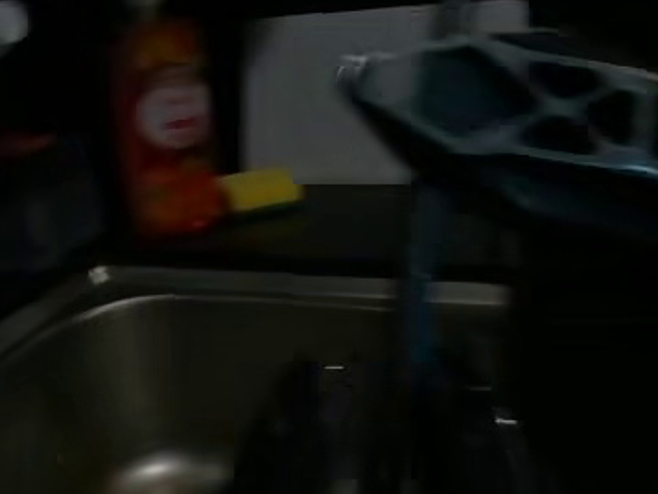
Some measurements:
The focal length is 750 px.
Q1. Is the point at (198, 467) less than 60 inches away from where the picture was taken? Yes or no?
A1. yes

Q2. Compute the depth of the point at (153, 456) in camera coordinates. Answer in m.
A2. around 0.659 metres

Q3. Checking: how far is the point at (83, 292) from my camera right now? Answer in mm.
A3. around 648 millimetres

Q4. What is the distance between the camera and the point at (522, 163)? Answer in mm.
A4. around 94 millimetres

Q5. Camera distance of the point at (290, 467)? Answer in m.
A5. around 0.075 metres

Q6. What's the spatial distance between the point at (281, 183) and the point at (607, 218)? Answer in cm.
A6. around 65.8 centimetres

